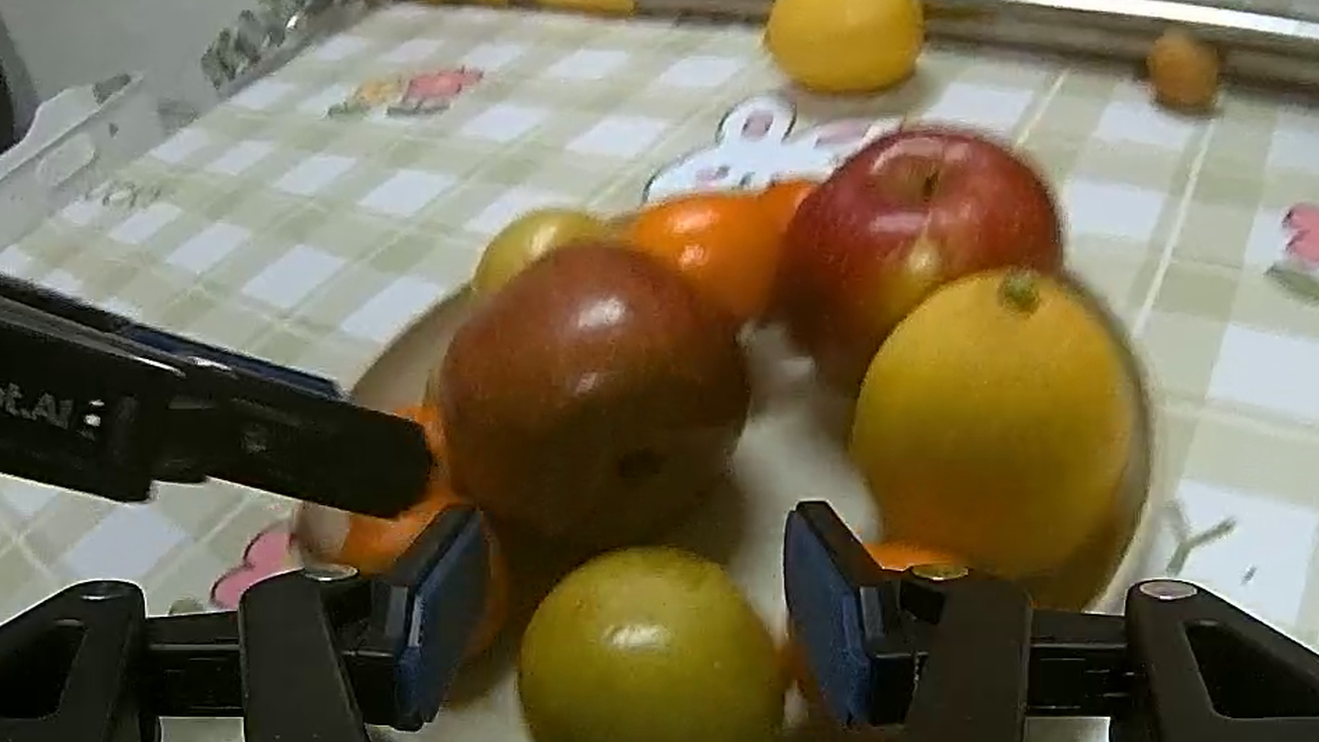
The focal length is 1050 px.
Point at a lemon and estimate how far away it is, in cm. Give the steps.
Pixel: (841, 21)
Endpoints: (766, 25), (922, 25)
Apparent span = 922 - 766 = 156 px
Physical span ≈ 6.1 cm
Depth = focal length · physical span / apparent span = 1050 · 6.1 / 156 = 41.1 cm
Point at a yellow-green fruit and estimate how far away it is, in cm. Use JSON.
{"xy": [649, 668], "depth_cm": 14.6}
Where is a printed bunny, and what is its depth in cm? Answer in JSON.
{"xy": [756, 146], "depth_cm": 38.9}
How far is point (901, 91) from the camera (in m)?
0.407
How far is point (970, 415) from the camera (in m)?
0.178
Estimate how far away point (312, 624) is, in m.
0.085
